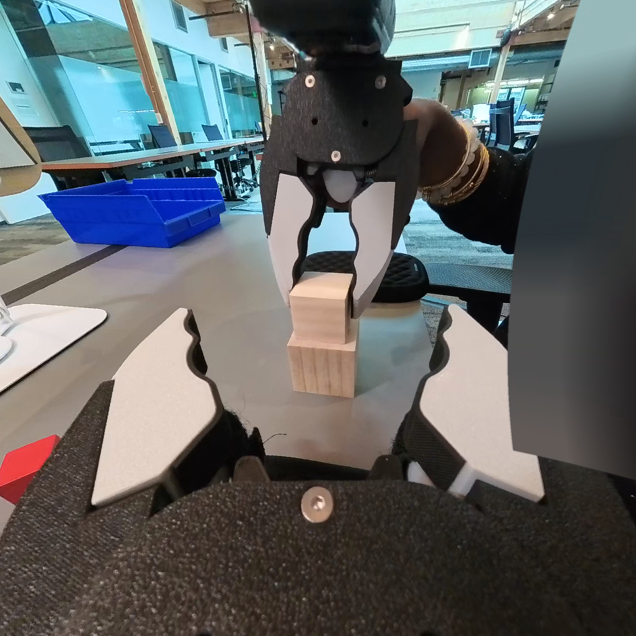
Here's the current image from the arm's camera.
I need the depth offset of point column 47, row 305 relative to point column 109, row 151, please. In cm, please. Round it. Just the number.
-421
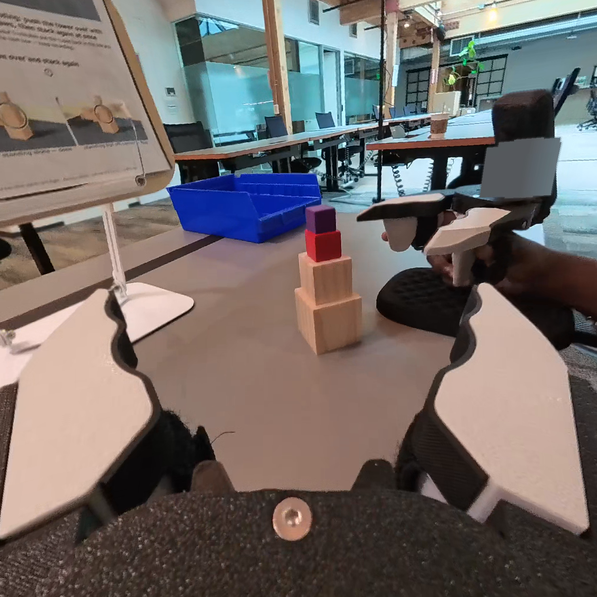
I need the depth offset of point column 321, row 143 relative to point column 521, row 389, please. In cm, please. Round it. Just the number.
351
